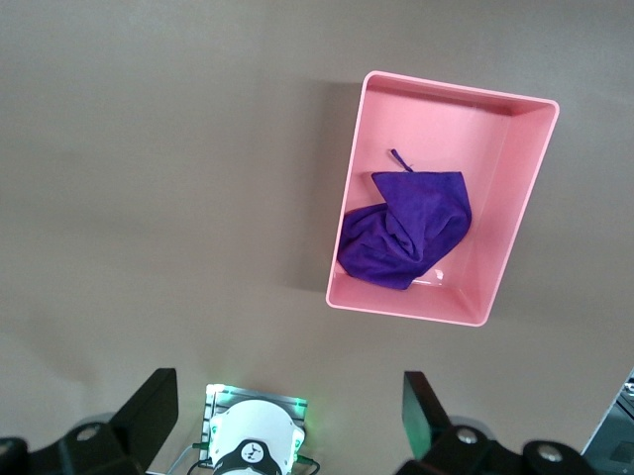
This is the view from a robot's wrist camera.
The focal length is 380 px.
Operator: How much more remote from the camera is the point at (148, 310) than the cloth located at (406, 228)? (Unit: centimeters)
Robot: 12.8 cm
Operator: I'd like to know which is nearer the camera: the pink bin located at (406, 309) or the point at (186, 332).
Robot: the pink bin located at (406, 309)
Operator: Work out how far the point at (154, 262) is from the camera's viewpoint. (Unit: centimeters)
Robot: 64.7 cm
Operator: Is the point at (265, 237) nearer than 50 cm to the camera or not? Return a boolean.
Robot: false
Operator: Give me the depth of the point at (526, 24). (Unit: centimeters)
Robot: 51.5 cm
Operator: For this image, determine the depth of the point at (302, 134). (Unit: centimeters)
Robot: 57.0 cm
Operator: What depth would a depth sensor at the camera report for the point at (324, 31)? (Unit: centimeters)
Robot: 52.2 cm
